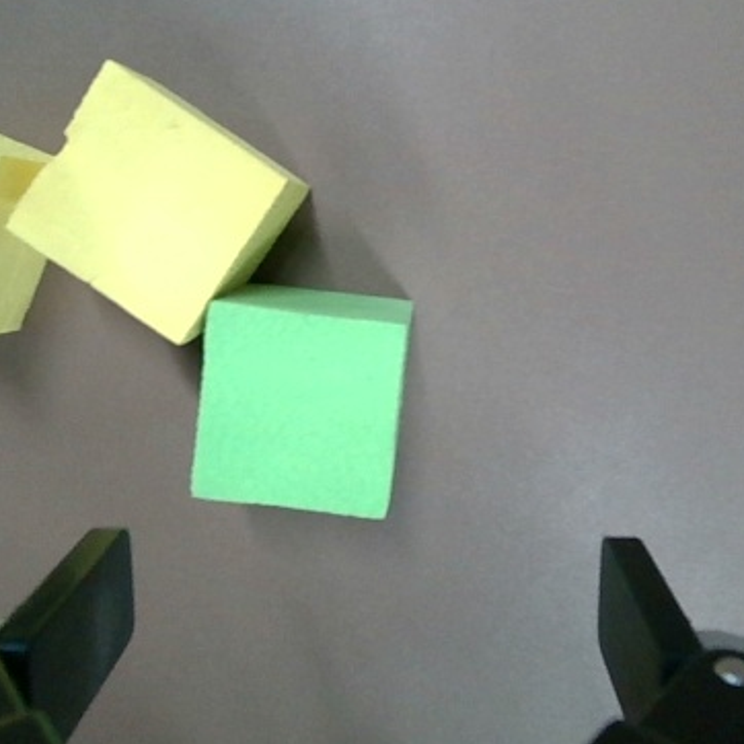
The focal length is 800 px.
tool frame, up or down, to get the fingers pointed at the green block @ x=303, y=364 Up.
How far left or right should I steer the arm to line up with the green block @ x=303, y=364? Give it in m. Left 0.024 m.
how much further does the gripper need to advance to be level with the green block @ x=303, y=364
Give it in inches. 3.0 in.
